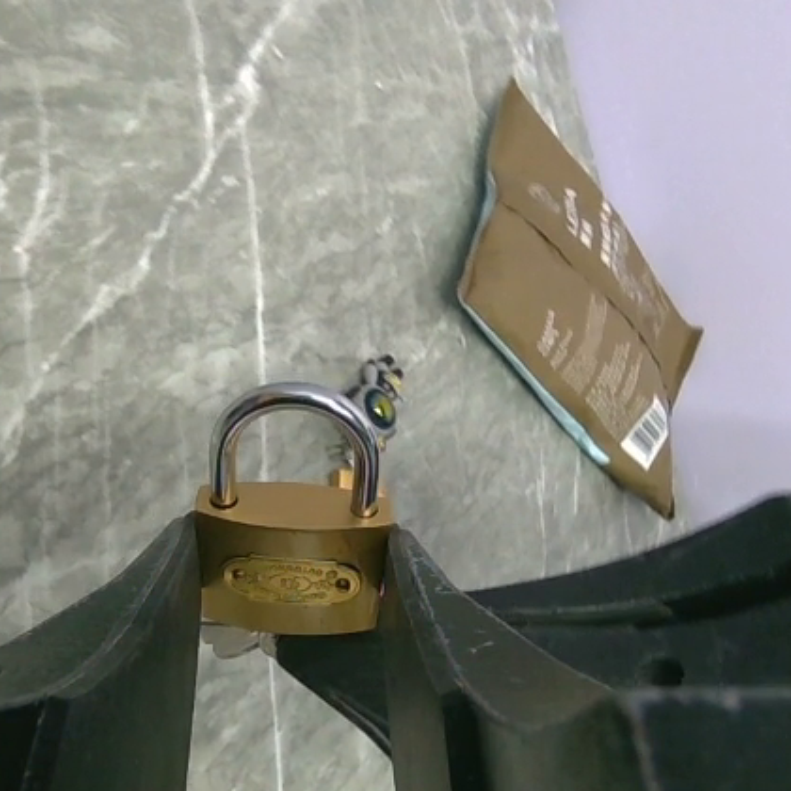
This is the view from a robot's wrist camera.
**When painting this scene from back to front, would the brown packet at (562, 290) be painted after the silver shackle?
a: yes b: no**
b: no

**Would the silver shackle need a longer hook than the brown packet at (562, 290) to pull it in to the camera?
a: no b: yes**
a: no

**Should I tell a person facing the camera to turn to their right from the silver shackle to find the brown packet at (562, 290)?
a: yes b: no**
b: no

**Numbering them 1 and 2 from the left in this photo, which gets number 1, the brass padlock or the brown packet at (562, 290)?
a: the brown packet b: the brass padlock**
b: the brass padlock

